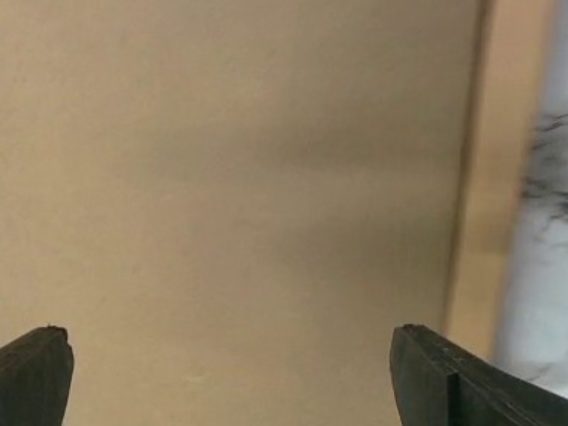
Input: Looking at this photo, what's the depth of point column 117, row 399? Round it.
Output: 11 inches
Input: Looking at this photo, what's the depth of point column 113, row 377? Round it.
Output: 11 inches
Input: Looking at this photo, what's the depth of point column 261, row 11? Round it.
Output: 7 inches
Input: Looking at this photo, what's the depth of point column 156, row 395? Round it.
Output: 11 inches
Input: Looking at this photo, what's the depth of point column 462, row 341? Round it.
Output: 8 inches
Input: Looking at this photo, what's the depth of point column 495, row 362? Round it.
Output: 8 inches
